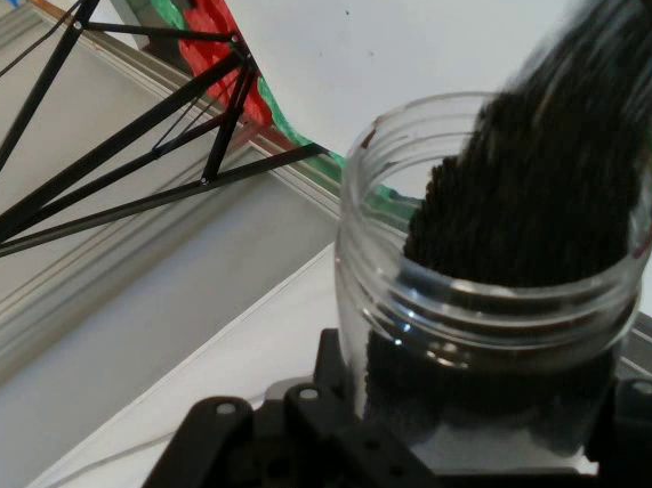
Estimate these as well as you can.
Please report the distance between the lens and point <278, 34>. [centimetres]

about 68.5 cm

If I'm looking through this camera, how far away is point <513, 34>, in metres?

about 0.399 m

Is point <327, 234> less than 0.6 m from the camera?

no

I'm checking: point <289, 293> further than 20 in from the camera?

yes

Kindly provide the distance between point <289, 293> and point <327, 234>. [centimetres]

about 11.6 cm

